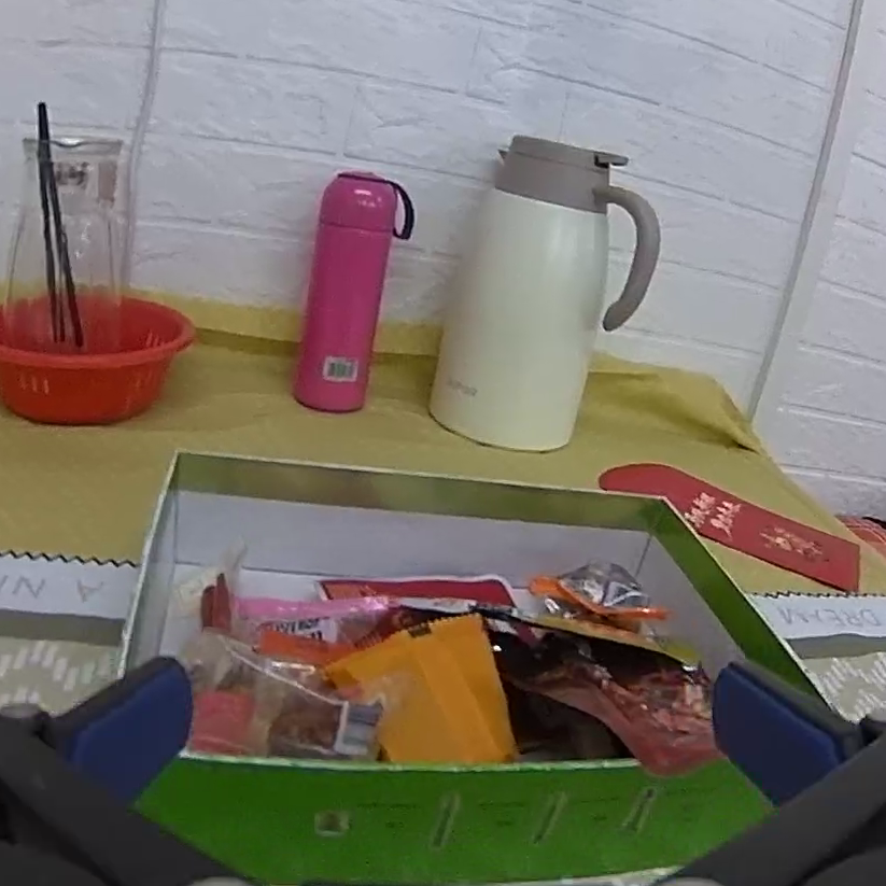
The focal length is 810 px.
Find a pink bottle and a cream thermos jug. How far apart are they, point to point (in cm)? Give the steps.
Pink bottle: at (345, 295), depth ~ 64.6 cm
Cream thermos jug: at (528, 300), depth ~ 64.2 cm
Offset in the image plane ~ 15.0 cm
Depth offset = 64.6 - 64.2 = 0.4 cm
Straight-line distance = sqrt(offset in the image plane**2 + depth offset**2) = sqrt(15.0**2 + 0.4**2) = 15.0 cm
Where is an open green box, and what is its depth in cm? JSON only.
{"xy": [436, 817], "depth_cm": 25.0}
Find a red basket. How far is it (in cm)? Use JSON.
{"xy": [81, 360], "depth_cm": 50.7}
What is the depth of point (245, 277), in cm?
69.5
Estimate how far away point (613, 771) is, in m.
0.254
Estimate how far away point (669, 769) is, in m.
0.251
